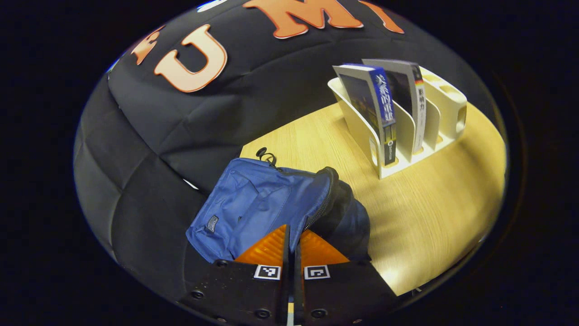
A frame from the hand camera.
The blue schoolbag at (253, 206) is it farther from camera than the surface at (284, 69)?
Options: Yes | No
No
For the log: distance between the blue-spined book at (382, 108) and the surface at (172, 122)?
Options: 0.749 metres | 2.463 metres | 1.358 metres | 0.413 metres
0.749 metres
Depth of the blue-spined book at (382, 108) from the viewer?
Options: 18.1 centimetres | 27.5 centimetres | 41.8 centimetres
18.1 centimetres
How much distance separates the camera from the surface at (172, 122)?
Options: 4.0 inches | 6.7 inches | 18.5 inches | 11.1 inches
18.5 inches
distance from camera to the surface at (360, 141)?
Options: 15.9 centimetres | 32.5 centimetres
32.5 centimetres
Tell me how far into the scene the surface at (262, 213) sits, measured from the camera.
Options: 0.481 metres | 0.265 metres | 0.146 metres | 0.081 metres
0.265 metres
